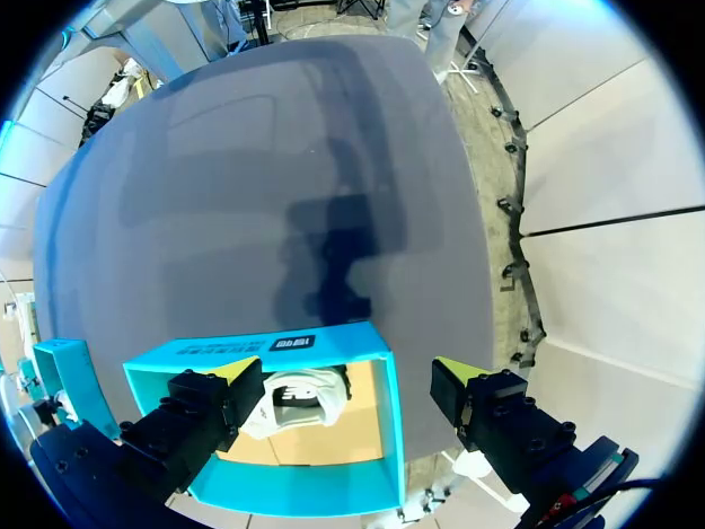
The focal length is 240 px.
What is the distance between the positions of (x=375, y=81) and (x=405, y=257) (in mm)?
362

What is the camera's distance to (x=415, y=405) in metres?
0.368

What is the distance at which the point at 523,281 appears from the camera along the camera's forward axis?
123.8 centimetres

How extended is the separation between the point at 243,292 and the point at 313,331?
128mm

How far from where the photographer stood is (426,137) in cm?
38.3

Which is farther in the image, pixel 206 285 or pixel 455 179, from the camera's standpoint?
pixel 455 179

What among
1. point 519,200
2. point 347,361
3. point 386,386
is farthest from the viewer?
point 519,200

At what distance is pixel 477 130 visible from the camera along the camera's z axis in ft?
4.089

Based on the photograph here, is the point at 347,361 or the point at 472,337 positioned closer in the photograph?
the point at 347,361

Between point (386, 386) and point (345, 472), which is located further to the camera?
point (345, 472)

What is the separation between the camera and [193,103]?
1.136 feet

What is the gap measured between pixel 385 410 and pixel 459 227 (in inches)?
12.38

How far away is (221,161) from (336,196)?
22.2 cm

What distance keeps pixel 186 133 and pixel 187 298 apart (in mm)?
333

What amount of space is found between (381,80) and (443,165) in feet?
0.731

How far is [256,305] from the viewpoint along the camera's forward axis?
1.150ft

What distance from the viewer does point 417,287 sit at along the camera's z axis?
372mm

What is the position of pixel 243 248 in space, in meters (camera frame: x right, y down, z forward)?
(-0.174, -0.026, 0.351)

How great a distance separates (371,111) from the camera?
37.5 cm

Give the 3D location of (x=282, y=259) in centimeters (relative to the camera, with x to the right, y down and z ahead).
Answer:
(-10.7, -0.7, 35.6)

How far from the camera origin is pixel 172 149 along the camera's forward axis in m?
0.342

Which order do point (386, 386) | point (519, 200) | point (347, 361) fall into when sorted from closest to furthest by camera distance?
1. point (347, 361)
2. point (386, 386)
3. point (519, 200)

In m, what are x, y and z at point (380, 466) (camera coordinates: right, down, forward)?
(0.056, 0.384, 0.331)
